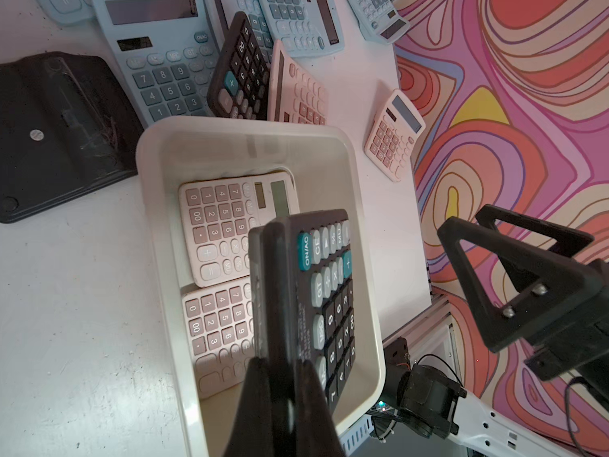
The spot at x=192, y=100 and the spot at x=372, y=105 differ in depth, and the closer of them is the spot at x=192, y=100.
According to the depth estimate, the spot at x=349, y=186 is 30 cm from the camera.
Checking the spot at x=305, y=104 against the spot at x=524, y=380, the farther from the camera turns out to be the spot at x=524, y=380.
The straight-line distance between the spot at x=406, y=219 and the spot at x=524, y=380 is 42 cm.
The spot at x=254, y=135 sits 24 cm from the camera.
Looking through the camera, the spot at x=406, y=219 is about 61 cm away.
